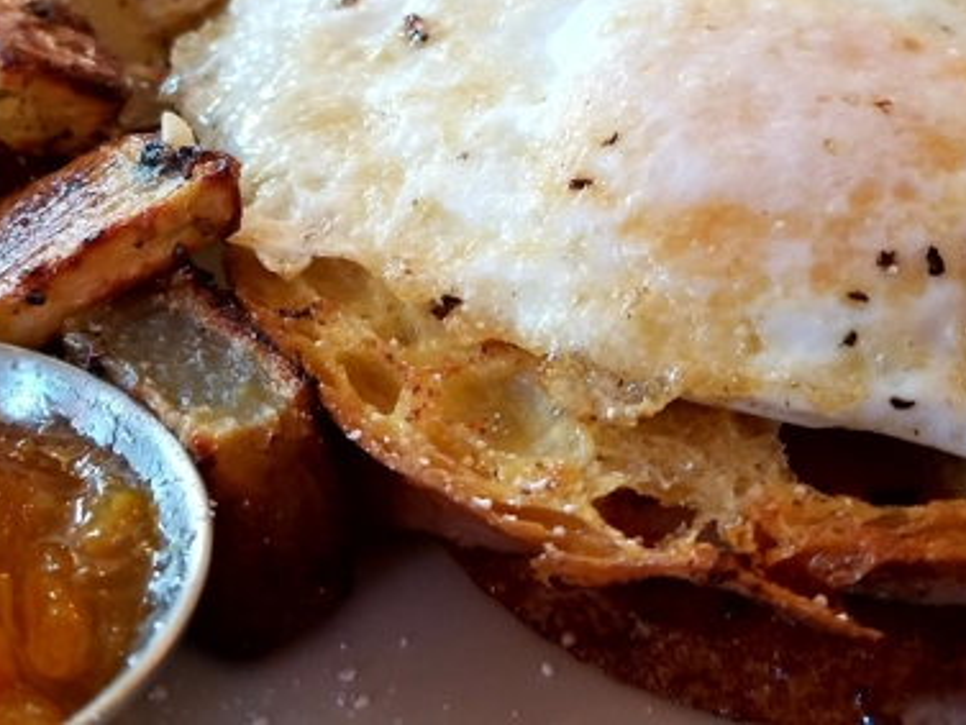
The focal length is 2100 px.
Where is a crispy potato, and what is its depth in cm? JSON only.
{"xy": [231, 454], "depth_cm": 19.5}
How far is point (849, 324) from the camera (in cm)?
20.3
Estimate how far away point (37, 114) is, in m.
0.228
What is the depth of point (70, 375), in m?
0.199
